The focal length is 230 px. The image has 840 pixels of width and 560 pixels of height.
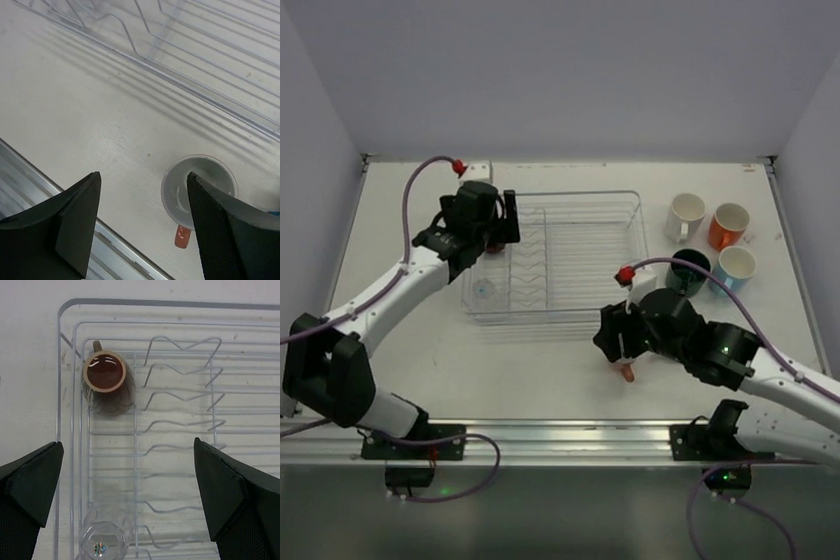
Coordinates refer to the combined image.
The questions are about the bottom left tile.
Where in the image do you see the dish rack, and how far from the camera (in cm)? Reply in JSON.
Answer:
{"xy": [65, 350], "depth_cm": 32.8}

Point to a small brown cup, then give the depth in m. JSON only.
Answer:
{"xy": [104, 376], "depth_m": 0.216}

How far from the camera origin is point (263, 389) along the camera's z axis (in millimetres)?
345

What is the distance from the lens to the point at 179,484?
1.053 feet

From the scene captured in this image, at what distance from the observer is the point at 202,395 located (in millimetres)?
336

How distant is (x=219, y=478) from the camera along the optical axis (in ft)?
0.350

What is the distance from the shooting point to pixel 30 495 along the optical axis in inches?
4.33

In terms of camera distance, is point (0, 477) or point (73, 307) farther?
point (73, 307)

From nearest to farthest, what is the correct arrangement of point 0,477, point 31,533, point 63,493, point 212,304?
point 0,477, point 31,533, point 212,304, point 63,493

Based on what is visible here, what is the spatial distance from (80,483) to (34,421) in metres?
0.107

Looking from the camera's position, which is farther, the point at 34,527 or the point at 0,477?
the point at 34,527

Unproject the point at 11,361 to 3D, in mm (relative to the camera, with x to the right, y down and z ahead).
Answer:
(-182, -83, 320)

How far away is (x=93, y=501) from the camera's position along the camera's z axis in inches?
12.18

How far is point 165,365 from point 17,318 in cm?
22.6

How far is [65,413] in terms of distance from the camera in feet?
1.046

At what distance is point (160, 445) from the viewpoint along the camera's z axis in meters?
0.323

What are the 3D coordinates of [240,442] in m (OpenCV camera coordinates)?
(0.147, 0.032, 0.334)

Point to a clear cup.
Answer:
[102,545]

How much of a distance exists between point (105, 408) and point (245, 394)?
0.220 metres

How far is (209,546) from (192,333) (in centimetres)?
31.1
